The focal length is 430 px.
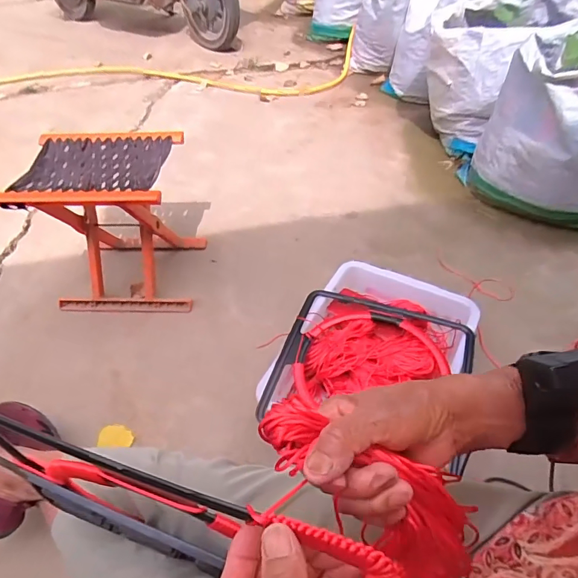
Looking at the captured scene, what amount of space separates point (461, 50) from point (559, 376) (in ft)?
4.24

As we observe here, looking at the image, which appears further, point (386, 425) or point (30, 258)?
point (30, 258)

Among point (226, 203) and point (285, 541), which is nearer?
point (285, 541)

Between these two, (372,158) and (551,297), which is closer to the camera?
(551,297)

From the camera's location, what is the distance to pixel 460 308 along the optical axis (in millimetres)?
916

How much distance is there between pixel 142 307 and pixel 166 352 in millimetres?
165

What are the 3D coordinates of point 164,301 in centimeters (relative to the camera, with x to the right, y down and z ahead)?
(-30.6, 3.3, 103.8)

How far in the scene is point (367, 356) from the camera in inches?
32.70

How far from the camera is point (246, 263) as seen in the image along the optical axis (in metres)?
1.14

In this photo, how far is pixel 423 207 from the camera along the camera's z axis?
1.31 meters

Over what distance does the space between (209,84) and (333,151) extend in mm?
922

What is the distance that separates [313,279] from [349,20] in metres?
1.70

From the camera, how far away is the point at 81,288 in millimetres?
1100

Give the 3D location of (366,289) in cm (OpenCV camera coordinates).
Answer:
(17.2, 0.2, 97.2)

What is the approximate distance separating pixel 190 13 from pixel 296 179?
1.53 meters

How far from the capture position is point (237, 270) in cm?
112.5

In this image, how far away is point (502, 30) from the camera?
4.038ft

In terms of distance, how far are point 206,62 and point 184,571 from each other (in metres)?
2.39

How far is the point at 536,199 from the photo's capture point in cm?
115.5

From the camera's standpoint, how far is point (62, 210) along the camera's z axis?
914 millimetres

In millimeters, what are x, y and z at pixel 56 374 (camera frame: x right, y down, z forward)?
(-498, 183, 882)

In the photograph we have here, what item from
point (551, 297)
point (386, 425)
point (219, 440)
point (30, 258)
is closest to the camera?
point (386, 425)

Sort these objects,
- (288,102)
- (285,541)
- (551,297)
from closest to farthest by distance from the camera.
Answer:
(285,541)
(551,297)
(288,102)
